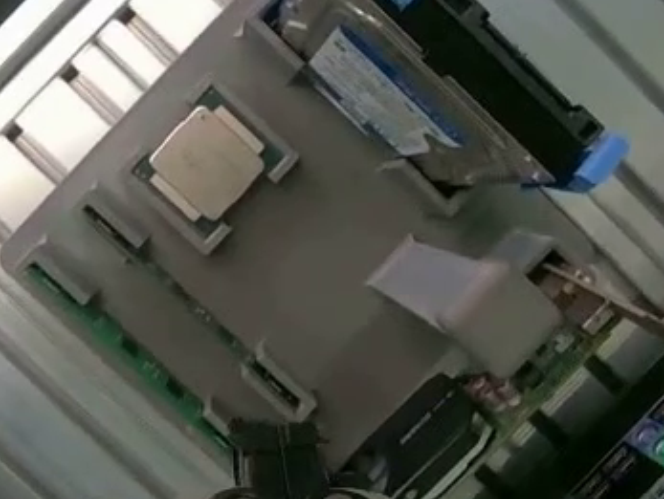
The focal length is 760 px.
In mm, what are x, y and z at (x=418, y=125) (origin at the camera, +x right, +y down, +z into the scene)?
(32, -47, 285)

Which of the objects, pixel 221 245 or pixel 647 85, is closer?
pixel 221 245

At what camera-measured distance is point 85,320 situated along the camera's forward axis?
1.106 feet

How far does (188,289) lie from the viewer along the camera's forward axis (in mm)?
363

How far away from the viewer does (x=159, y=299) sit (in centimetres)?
36.2

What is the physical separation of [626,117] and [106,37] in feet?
0.869

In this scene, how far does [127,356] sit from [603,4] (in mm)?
293

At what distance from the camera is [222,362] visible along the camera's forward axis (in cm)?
36.8

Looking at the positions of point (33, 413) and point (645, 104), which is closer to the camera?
point (33, 413)

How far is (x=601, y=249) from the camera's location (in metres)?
0.402

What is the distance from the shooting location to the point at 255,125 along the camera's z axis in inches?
13.82

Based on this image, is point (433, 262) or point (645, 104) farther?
point (645, 104)

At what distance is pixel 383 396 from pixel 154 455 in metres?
0.119

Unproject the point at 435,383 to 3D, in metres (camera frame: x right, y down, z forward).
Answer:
(0.046, 0.060, 0.352)

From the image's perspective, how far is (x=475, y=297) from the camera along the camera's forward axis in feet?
0.795

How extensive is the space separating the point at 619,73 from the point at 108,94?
257mm

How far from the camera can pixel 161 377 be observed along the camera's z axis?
0.353 m

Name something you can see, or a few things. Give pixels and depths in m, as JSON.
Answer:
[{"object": "processor", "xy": [203, 159], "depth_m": 0.346}, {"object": "tray", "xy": [305, 299], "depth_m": 0.373}]
